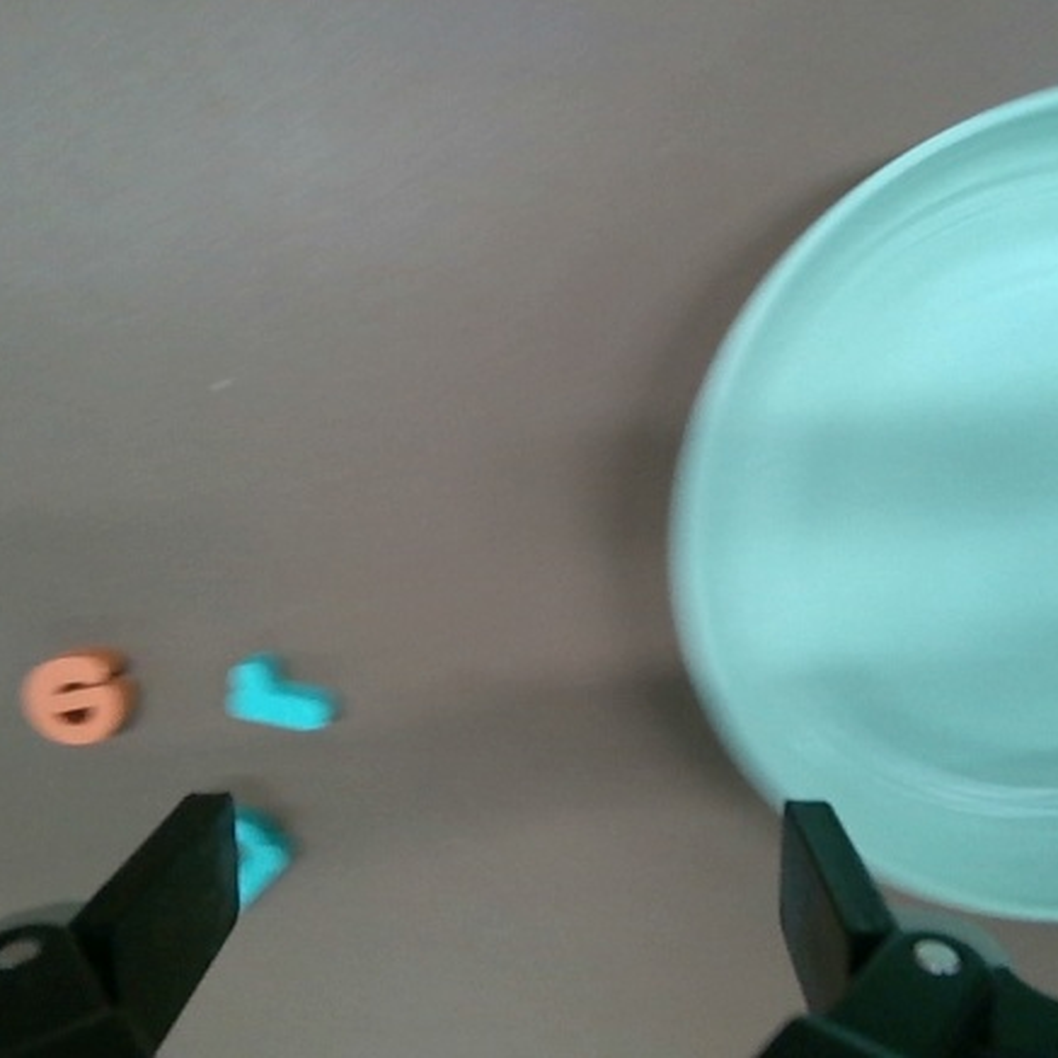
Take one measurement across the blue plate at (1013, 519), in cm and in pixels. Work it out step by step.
True span ≈ 19.5 cm
Edge pixels: (1009, 105), (1009, 913)
Span in the image = 913 − 105 = 808 px
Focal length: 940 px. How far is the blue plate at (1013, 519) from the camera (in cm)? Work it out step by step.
Distance from the camera = focal length × true span ÷ span in the image = 940 × 19.5 ÷ 808 = 22.7 cm
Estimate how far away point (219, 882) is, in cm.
14.3
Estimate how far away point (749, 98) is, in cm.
22.4
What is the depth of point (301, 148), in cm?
23.1
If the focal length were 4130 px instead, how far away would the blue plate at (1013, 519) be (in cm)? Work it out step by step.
Distance from the camera = focal length × true span ÷ span in the image = 4130 × 19.5 ÷ 808 = 99.7 cm
